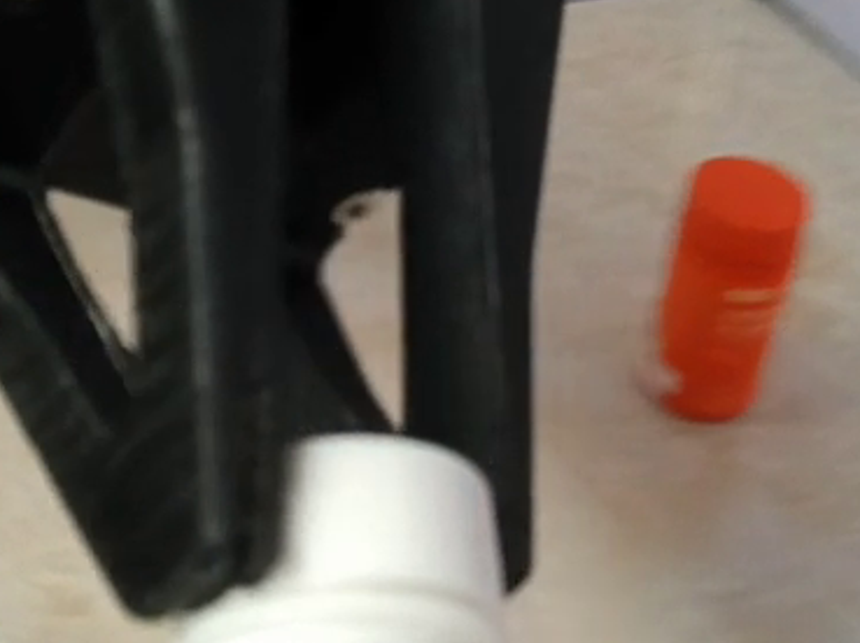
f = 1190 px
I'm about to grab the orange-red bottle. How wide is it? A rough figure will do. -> 5 centimetres
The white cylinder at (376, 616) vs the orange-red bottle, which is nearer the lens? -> The white cylinder
